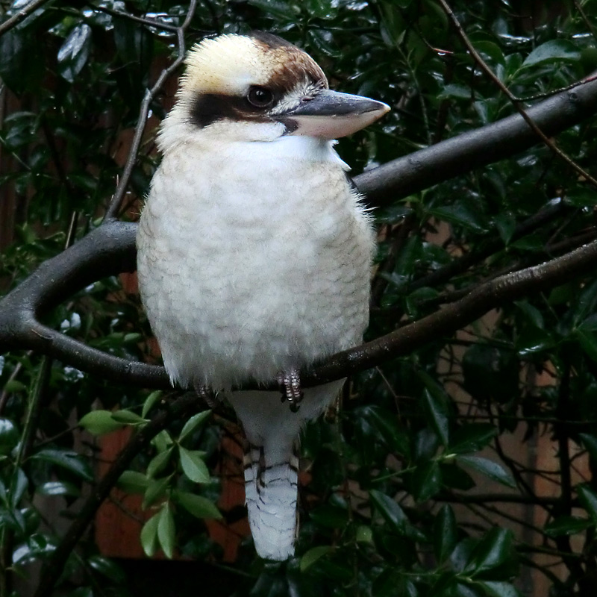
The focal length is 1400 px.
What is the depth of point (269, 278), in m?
0.976
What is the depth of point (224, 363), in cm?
101.6
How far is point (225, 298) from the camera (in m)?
0.986
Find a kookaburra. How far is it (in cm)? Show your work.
Pixel: (256, 248)
Edges: (252, 36), (271, 558)
Size in the image = √((271 − 252)² + (558 − 36)²) = 522 px
True size ≈ 37.5 cm
Depth = focal length × true size ÷ size in the image = 1400 × 37.5 ÷ 522 = 100.6 cm
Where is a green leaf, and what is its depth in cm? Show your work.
Pixel: (552, 53)
Edges: (524, 59), (577, 48)
Size in the image = √((577 − 524)² + (59 − 48)²) = 54 px
True size ≈ 4.1 cm
Depth = focal length × true size ÷ size in the image = 1400 × 4.1 ÷ 54 = 106.3 cm
